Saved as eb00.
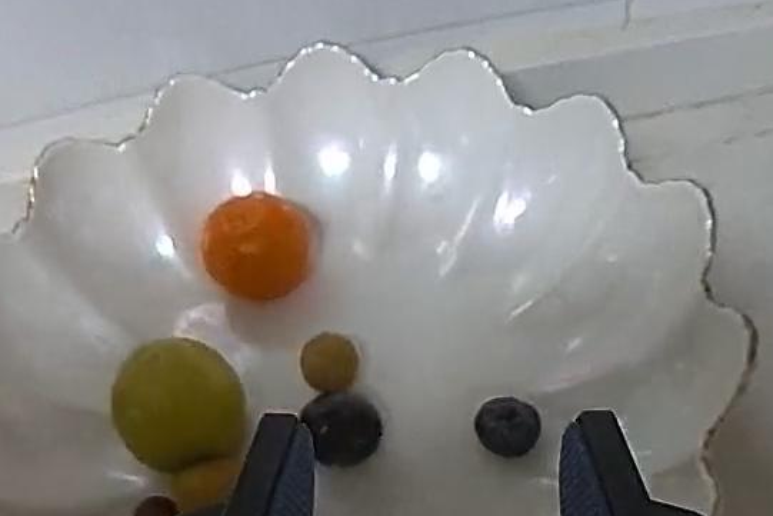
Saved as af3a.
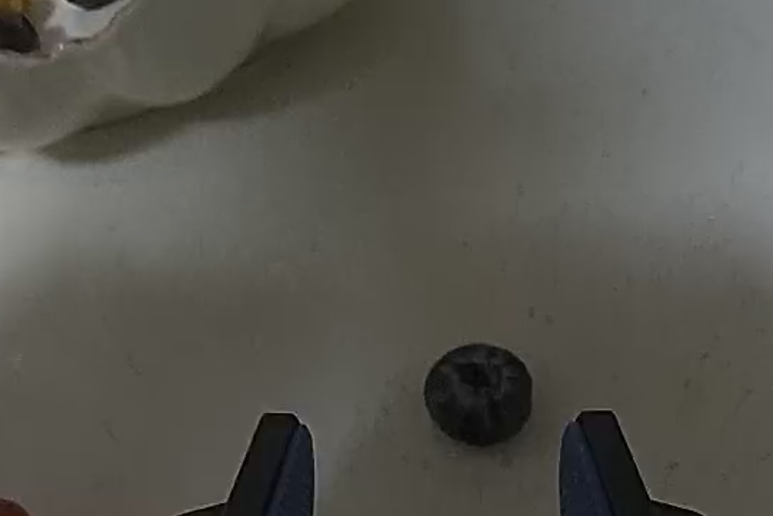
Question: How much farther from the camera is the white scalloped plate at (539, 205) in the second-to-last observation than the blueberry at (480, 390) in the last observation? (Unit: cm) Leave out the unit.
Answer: 16.8

